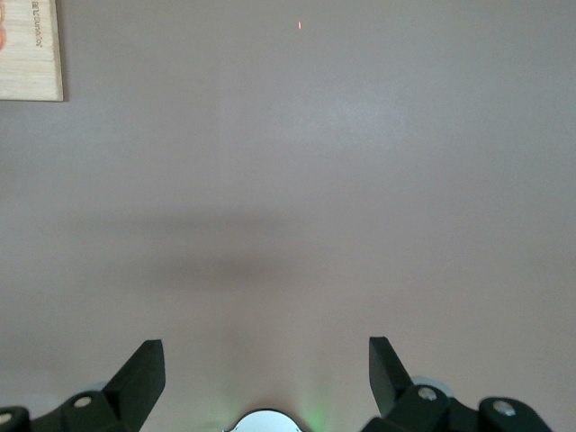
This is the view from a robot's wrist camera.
How far away from the viewer does the point at [145, 159] sit?
A: 63 cm B: 126 cm
A
Work out how far the point at [121, 353] is from the camera's viewpoint.
A: 69 cm B: 113 cm C: 185 cm
A
Where along the depth axis is the point at [306, 165], counting from the camera?
A: 63 cm B: 245 cm C: 124 cm D: 486 cm
A
